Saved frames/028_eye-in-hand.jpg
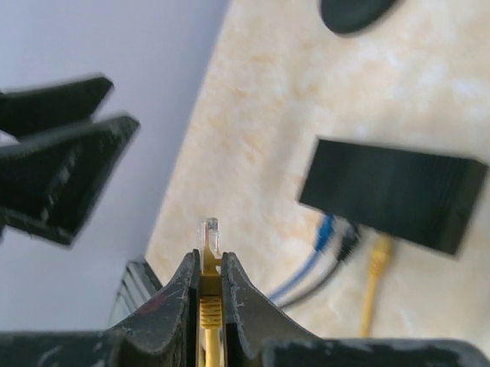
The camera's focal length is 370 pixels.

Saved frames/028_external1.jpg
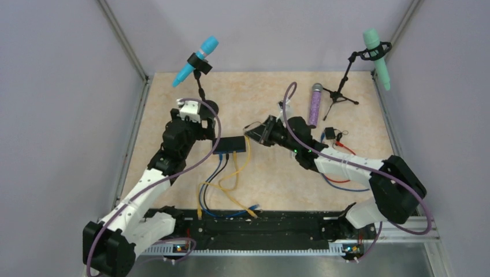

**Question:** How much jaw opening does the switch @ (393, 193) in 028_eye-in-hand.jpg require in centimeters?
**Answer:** roughly 6.2 centimetres

